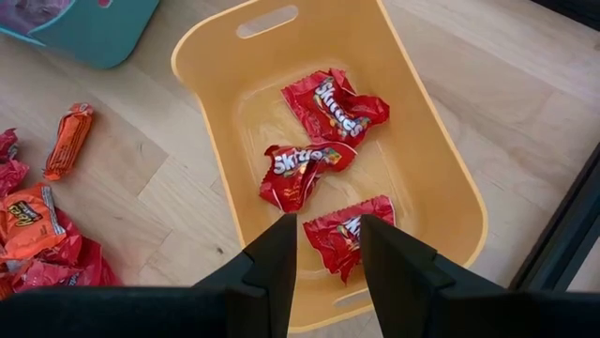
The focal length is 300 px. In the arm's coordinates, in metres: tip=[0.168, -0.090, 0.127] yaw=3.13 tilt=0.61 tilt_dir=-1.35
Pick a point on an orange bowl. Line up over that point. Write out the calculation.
Orange bowl: at (450, 160)
Where the gripper would land: (341, 232)
Gap right in the picture ~ 0.065 m
Gap up in the picture ~ 0.038 m
Picture right, in the arm's axes = (cos(yaw), sin(yaw)) = (cos(3.13), sin(3.13)) = (-1.000, 0.012)
Picture up, in the arm's axes = (-sin(yaw), cos(yaw)) = (-0.012, -1.000)
Move = gap right * picture right + gap up * picture up = 0.065 * (-1.000, 0.012) + 0.038 * (-0.012, -1.000) = (-0.065, -0.037) m
Goal = tip + move = (0.168, -0.090) + (-0.065, -0.037) = (0.103, -0.127) m
Length of the move = sqrt((-0.065)**2 + (-0.037)**2) = 0.075 m
Lined up before the move (within 0.02 m)? 0.075 >= 0.02, so no
